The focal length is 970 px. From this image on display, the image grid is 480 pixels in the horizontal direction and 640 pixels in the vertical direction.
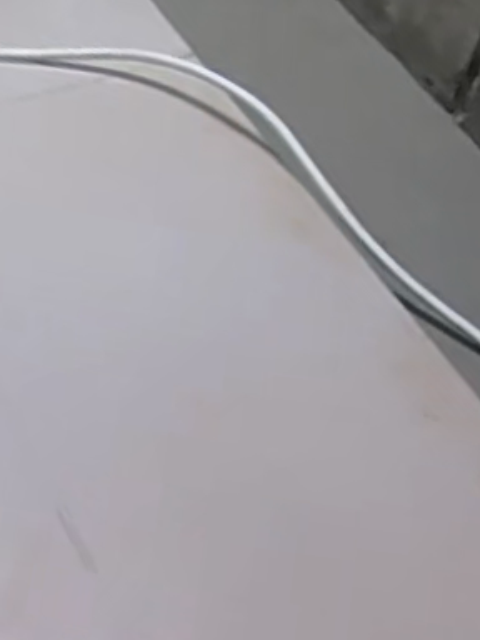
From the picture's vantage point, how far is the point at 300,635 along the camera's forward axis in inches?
22.00

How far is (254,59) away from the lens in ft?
3.03

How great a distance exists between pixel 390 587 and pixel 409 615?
0.067 feet

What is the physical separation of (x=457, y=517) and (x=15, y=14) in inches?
23.88

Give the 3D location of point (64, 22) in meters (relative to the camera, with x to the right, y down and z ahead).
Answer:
(-0.159, -0.263, 0.915)

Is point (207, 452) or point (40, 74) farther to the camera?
point (40, 74)

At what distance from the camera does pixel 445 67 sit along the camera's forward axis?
948 millimetres

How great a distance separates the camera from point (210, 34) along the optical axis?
94.9 centimetres

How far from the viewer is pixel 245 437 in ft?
2.14

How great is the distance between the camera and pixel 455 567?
1.931 feet

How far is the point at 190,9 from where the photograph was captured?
98.5 centimetres

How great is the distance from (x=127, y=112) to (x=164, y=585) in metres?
0.42

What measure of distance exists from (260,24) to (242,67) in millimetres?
76

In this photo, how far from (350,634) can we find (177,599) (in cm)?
10.6

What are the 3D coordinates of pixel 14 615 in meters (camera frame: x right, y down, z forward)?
(-0.132, 0.173, 0.546)

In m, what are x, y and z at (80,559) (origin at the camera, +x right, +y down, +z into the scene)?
(-0.097, 0.146, 0.574)

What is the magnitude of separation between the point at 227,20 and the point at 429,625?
2.060 ft

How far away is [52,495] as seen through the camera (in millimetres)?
599

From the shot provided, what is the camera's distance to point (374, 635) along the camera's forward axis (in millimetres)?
559
